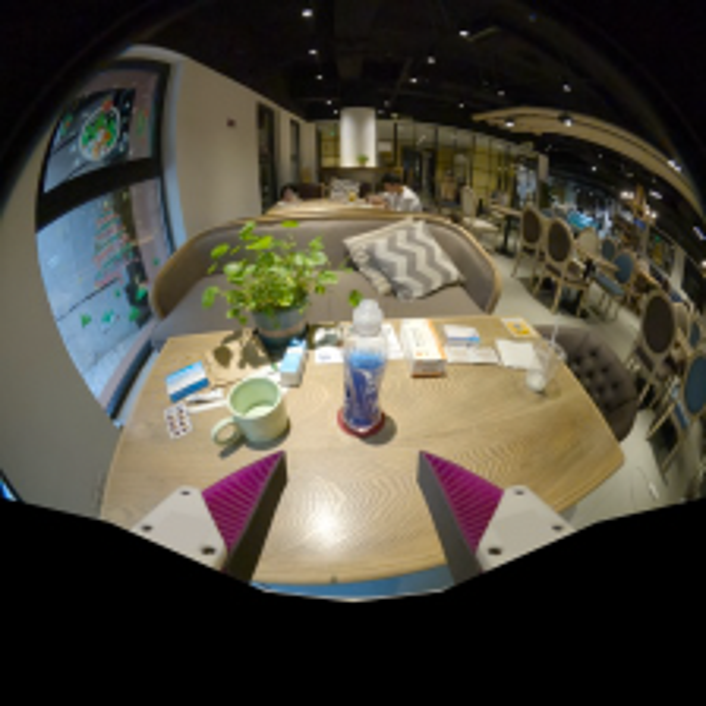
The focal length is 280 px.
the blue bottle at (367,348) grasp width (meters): 0.053
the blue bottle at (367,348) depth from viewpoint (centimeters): 36.8
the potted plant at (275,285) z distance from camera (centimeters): 55.2
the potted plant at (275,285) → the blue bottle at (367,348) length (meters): 0.292
